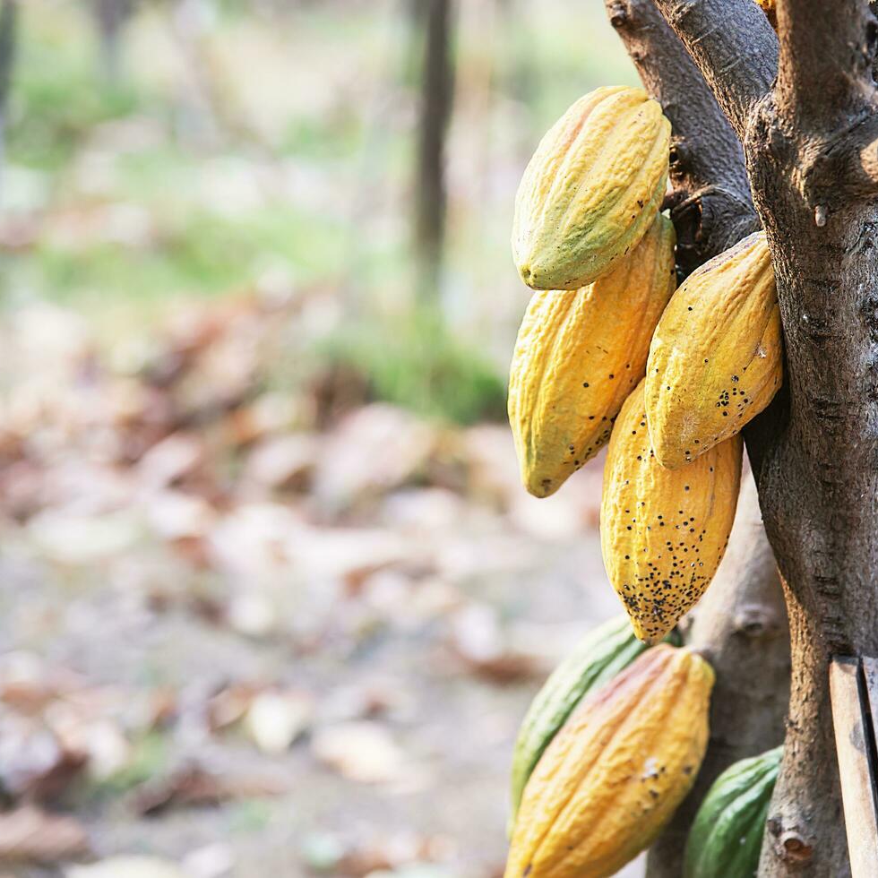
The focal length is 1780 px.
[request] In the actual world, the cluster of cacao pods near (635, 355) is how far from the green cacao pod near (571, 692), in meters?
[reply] About 0.265 meters
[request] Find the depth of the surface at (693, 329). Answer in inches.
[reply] About 34.3 inches
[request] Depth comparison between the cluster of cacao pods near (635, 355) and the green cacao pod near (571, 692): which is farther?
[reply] The green cacao pod
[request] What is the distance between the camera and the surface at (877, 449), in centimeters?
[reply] About 89.5 centimeters
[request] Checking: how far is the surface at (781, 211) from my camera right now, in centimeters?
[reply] About 82.0 centimeters
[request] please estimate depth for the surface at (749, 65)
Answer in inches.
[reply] About 34.3 inches
